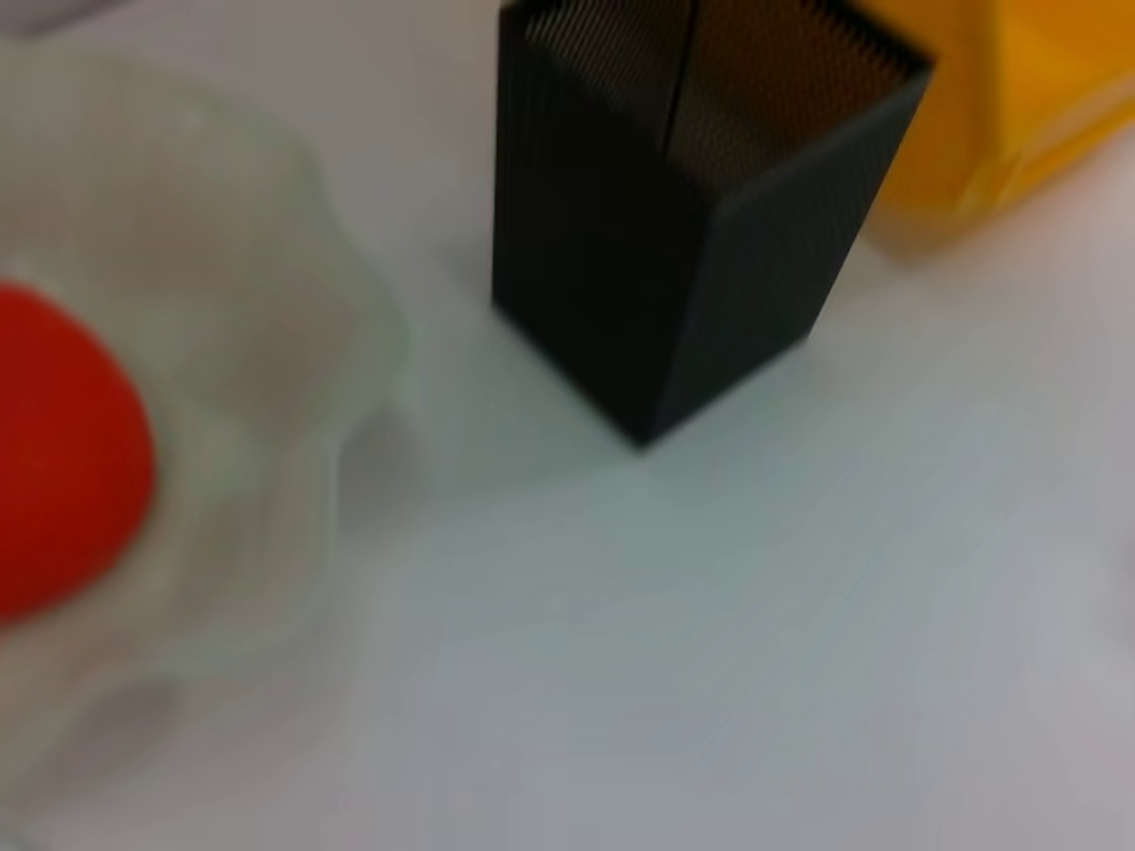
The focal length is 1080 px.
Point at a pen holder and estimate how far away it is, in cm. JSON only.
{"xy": [708, 213], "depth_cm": 22.3}
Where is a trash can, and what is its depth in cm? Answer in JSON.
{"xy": [1040, 91], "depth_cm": 30.8}
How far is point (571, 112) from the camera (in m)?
0.236
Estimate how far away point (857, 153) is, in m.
0.248
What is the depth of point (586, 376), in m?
0.309
